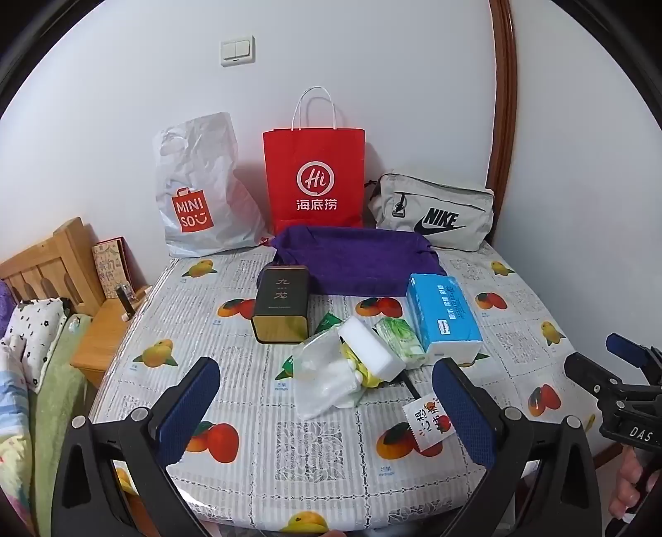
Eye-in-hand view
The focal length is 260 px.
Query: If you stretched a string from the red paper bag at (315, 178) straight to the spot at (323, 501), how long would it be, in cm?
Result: I'd say 59.0 cm.
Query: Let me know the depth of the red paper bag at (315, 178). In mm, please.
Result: It's about 545 mm away.
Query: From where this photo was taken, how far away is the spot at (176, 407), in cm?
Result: Depth: 6.8 cm.
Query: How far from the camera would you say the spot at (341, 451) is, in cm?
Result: It's 24.7 cm away.
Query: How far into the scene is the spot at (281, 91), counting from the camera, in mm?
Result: Its depth is about 506 mm.
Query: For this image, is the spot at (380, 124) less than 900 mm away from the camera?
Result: Yes
